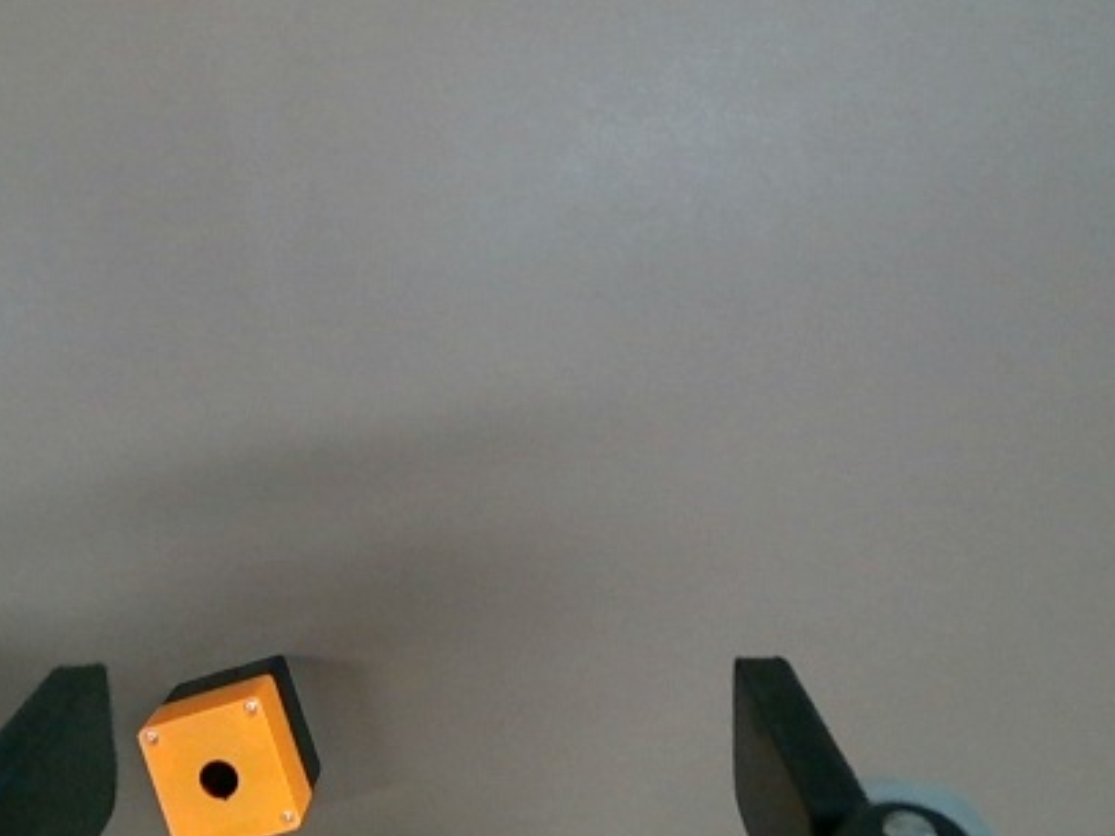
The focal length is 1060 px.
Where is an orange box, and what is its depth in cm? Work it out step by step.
Position in the image: (228, 749)
Edges: (153, 786), (306, 735)
Span in pixels = sqrt((306 - 153)^2 + (786 - 735)^2) = 161 px
Real span: about 8.6 cm
Depth = focal length * real span / span in pixels = 1060 * 8.6 / 161 = 56.6 cm
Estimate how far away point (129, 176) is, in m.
0.627
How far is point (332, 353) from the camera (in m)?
0.627
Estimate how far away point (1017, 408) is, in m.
0.616
